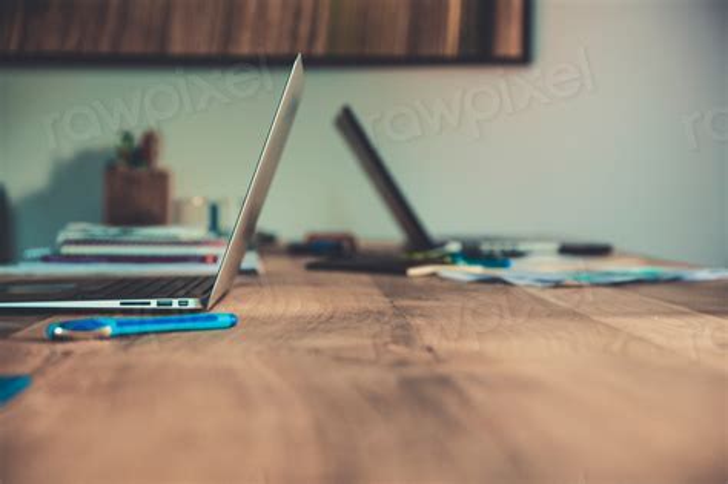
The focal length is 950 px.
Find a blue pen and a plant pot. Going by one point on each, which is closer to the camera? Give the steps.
Blue pen: at (135, 326), depth ~ 65.0 cm
Plant pot: at (137, 195), depth ~ 127.4 cm
Comparison: 65.0 < 127.4
Closer to the camera: blue pen
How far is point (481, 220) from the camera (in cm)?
142.4
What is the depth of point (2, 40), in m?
1.354
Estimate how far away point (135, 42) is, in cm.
136.3
